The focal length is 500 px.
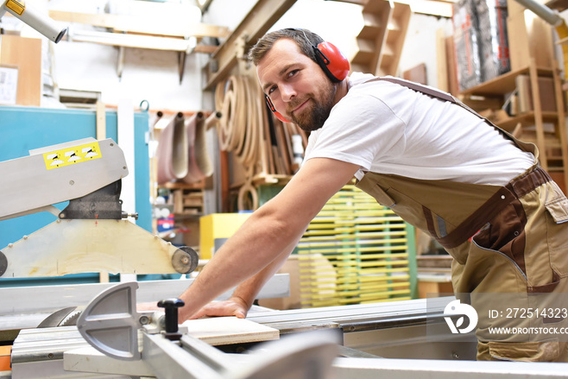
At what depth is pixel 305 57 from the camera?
1334 millimetres

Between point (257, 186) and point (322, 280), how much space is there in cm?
200

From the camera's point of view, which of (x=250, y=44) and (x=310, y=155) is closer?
(x=310, y=155)

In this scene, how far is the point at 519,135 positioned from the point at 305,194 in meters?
3.18

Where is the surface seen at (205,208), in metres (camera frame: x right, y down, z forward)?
(-1.06, 0.26, 6.75)

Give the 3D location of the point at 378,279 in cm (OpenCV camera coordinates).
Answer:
(70, 66, 364)

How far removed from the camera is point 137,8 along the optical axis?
6.09m

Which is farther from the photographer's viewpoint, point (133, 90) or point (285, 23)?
point (133, 90)

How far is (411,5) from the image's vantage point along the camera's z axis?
14.2 feet

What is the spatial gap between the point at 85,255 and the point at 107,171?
0.23 meters

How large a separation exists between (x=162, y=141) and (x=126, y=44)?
84.7 inches

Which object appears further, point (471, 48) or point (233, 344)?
point (471, 48)

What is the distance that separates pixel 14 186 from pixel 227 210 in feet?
17.3

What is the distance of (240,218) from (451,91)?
7.38 ft

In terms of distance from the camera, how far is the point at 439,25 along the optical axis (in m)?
4.84

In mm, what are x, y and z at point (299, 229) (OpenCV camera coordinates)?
(30, 80, 996)

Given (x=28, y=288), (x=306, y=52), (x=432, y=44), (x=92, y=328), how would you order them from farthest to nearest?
(x=432, y=44), (x=28, y=288), (x=306, y=52), (x=92, y=328)

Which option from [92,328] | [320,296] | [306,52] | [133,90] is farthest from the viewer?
[133,90]

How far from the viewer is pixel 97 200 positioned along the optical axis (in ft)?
4.36

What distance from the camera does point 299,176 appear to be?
1.02 metres

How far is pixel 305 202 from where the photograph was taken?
3.24 ft

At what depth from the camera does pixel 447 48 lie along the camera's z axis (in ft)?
15.3

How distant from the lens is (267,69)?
1342mm
